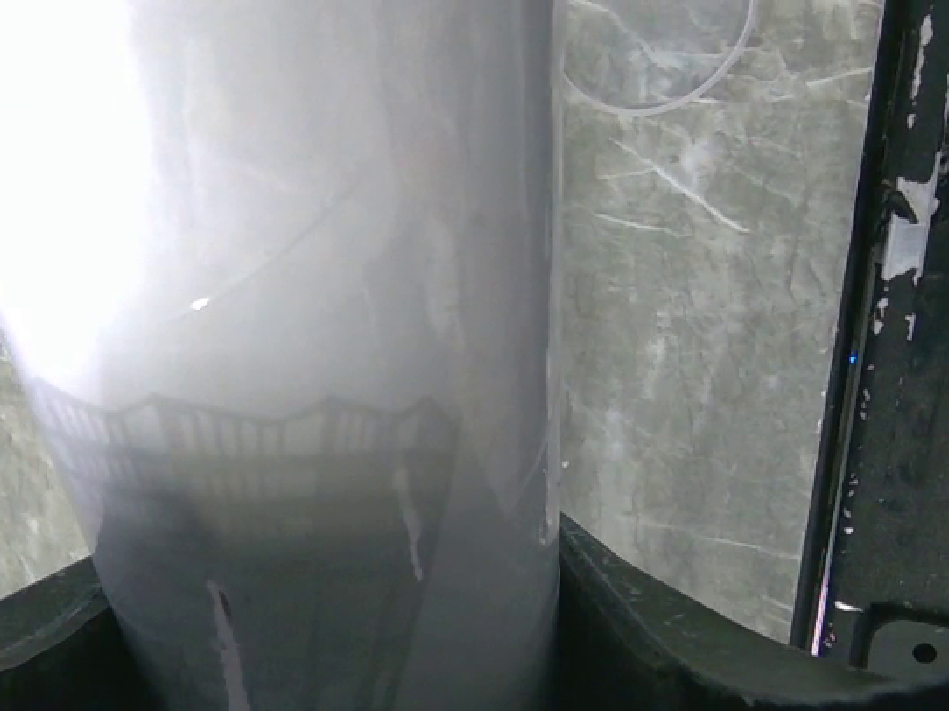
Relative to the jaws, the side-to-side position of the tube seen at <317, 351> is 2mm left.
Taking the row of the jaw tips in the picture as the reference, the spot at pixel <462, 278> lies above it.
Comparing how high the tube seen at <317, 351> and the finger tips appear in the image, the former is higher.
